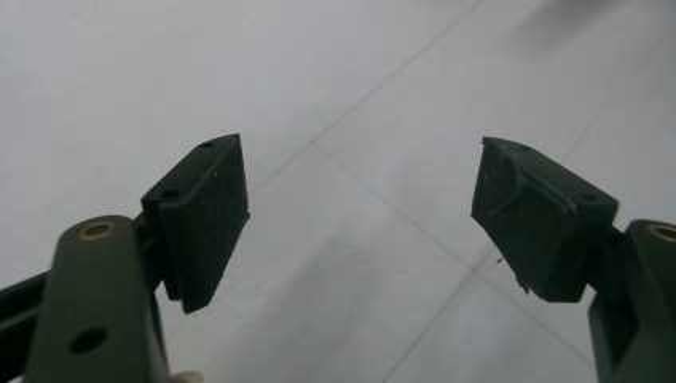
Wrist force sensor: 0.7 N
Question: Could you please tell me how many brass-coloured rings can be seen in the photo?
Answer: There are two brass-coloured rings in view.

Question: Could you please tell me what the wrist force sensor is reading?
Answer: The wrist force sensor is reading 0.7 N.

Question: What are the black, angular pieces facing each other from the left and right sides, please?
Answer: Gripper jaws

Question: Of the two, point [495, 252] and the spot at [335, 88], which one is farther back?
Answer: The spot at [335, 88]

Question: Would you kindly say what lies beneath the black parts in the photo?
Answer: A pale grey surface marked with thin straight lines lies beneath them.

